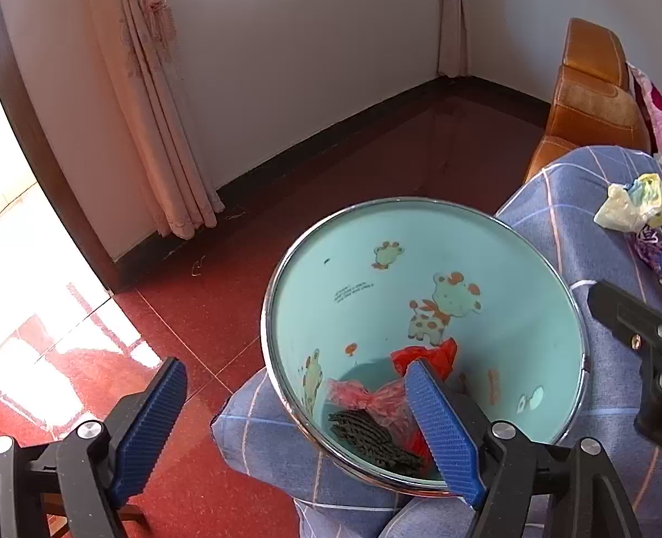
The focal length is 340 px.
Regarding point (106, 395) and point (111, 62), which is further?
point (106, 395)

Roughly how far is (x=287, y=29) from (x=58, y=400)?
1.484 meters

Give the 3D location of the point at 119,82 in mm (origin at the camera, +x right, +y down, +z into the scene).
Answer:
(-501, -462, 613)

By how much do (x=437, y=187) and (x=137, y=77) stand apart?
118.5 centimetres

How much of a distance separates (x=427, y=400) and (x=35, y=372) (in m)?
1.233

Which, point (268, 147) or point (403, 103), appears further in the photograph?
point (403, 103)

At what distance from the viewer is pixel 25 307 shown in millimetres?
937

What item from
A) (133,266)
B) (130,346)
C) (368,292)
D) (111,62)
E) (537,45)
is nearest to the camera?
(368,292)

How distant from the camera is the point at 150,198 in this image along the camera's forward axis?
896 millimetres

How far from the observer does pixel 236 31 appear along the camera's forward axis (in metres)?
0.877

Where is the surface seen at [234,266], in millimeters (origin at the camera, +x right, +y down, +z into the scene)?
(-309, -8, 1062)

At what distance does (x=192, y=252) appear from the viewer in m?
1.104

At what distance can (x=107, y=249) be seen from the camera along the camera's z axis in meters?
0.890

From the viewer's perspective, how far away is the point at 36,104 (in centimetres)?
51.2

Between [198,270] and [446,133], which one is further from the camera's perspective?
[446,133]

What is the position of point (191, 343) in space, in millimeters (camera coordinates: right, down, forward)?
(-384, 207, 867)

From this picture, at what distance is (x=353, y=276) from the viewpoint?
31.0 centimetres

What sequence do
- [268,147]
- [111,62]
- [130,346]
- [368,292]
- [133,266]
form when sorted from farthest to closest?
[268,147] > [133,266] > [130,346] > [111,62] > [368,292]

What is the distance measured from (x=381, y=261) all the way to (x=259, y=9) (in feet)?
3.561

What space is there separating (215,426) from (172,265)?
82.3 cm

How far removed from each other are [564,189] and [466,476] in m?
0.319

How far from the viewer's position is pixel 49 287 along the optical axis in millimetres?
998

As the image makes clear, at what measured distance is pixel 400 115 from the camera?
73.95 inches
